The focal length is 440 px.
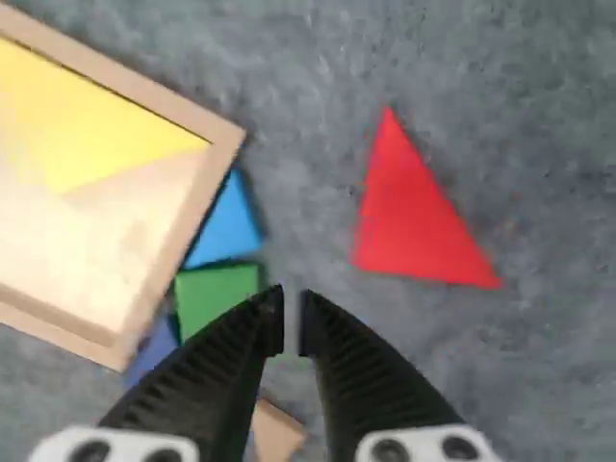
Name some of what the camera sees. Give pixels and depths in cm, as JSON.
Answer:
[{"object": "red triangle", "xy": [415, 217], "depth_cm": 18.5}]

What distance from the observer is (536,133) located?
0.183 meters

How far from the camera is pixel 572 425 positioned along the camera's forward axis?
0.216 meters

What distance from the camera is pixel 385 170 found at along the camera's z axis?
181 millimetres

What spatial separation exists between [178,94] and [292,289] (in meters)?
0.094

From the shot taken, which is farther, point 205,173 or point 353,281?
point 353,281

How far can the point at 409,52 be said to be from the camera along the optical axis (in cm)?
17.5

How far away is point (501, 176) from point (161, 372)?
0.158 meters

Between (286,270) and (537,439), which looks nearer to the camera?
(286,270)

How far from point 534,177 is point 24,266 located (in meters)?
0.221

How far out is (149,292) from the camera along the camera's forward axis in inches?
7.29

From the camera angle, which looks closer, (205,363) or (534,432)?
(205,363)

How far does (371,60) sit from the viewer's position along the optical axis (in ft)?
0.575

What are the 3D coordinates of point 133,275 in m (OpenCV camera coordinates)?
(-0.073, 0.022, 0.189)

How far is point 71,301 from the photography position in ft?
0.628

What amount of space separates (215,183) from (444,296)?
114 millimetres

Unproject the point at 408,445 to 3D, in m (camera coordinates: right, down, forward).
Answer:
(0.017, 0.036, 0.072)

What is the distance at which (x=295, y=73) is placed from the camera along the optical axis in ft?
0.576
